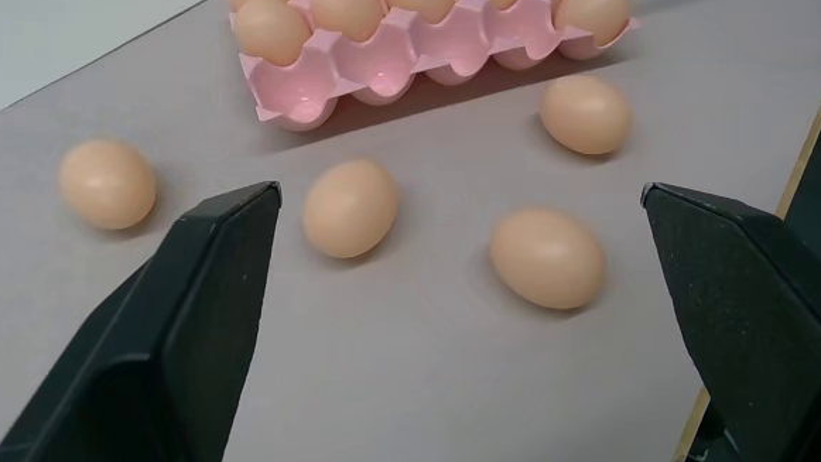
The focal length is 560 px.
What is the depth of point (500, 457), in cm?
19.1
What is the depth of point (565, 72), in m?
0.334
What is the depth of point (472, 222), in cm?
25.9
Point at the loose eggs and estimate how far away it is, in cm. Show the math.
Location: (351, 208)
Edge pixels: (313, 246), (388, 171)
Span in pixels = √((388 − 313)² + (246 − 171)²) = 106 px
Physical span ≈ 4.6 cm
Depth = focal length × physical span ÷ span in pixels = 560 × 4.6 ÷ 106 = 24.3 cm
